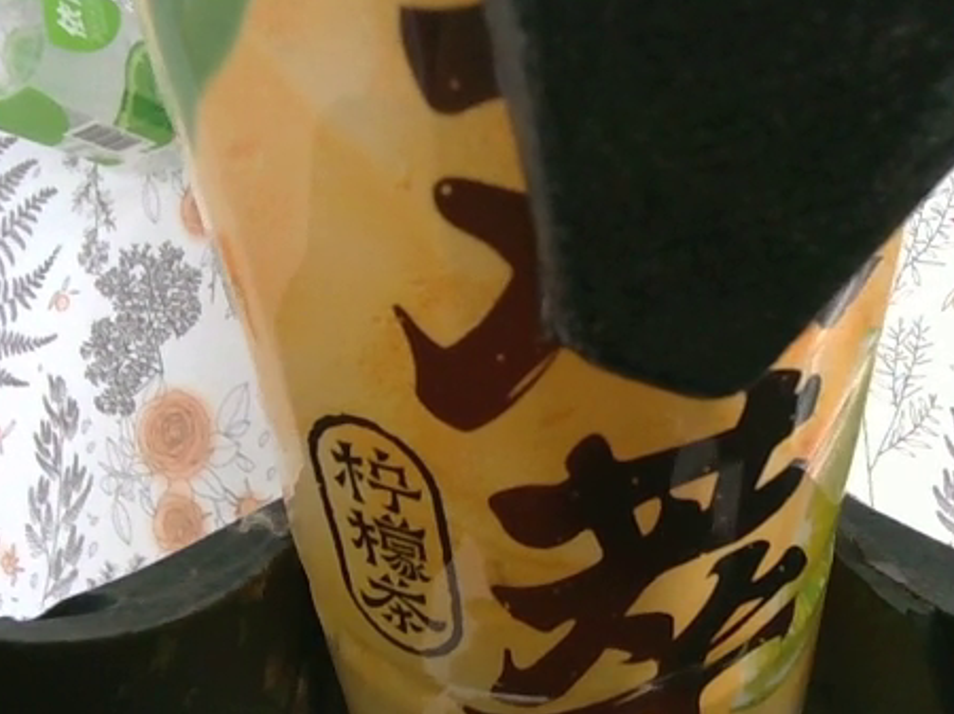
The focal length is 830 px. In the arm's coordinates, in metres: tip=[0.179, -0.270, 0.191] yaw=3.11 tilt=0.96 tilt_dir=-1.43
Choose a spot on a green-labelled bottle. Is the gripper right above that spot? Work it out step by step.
Green-labelled bottle: at (7, 28)
Going straight down, the gripper lands at: (697, 424)
Error right in the picture ≈ -0.226 m
Error up in the picture ≈ 0.139 m
Picture right, in the arm's axes = (cos(yaw), sin(yaw)) = (cos(3.11), sin(3.11)) = (-1.000, 0.032)
Picture up, in the arm's axes = (-sin(yaw), cos(yaw)) = (-0.032, -1.000)
Move = error right * picture right + error up * picture up = -0.226 * (-1.000, 0.032) + 0.139 * (-0.032, -1.000) = (0.222, -0.146) m
Target = tip + move = (0.179, -0.270) + (0.222, -0.146) = (0.401, -0.416) m
Distance to move = sqrt(0.222^2 + (-0.146)^2) = 0.266 m
Lined up (within 0.02 m)? 0.266 >= 0.02, so no
